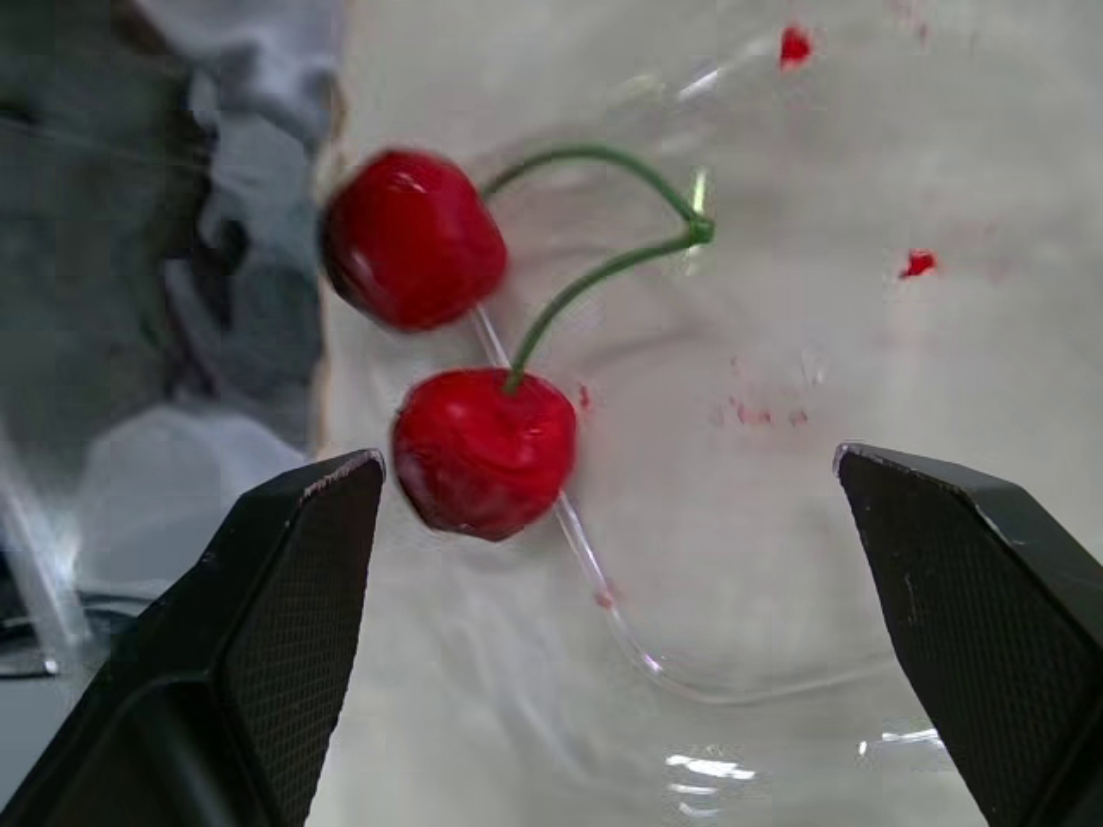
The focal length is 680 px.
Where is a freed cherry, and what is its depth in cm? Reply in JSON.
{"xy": [416, 254], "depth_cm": 10.9}
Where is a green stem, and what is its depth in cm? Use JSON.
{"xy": [698, 231], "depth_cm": 11.9}
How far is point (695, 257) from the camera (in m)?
0.120
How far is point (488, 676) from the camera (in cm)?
13.0
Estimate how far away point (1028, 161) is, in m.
0.111
